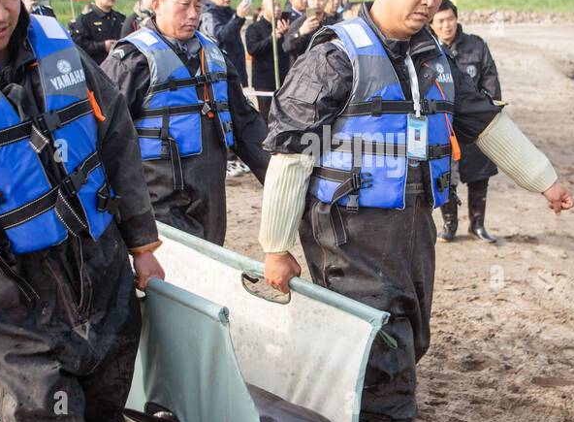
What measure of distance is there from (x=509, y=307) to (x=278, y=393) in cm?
327

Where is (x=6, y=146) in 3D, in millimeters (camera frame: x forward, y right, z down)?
(2390, -878, -204)

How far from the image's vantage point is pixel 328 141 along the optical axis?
10.2ft

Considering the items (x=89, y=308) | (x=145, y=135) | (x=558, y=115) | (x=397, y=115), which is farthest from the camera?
(x=558, y=115)

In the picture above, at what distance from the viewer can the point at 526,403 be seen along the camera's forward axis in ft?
14.5

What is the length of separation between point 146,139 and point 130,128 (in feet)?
6.13

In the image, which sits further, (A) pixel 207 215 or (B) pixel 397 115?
(A) pixel 207 215

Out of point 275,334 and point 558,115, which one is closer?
point 275,334

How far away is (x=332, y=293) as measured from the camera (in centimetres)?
284

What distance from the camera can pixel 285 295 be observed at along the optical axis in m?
3.11

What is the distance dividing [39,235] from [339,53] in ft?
4.64

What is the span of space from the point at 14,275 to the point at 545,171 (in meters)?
2.43

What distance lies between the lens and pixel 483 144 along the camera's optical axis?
140 inches

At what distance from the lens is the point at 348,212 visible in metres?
3.10

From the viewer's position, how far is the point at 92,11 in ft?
37.1

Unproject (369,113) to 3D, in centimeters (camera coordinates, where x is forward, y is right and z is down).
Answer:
(304, 35, -41)

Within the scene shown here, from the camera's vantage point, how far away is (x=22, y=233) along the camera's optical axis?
2.43 meters

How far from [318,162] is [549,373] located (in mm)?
2706

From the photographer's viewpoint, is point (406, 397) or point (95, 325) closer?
point (95, 325)

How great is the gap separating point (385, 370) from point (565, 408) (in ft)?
6.30

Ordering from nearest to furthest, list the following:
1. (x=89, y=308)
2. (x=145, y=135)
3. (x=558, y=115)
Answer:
1. (x=89, y=308)
2. (x=145, y=135)
3. (x=558, y=115)

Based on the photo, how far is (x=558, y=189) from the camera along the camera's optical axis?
11.3ft

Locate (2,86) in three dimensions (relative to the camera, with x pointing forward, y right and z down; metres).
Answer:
(2.48, -0.93, -0.41)
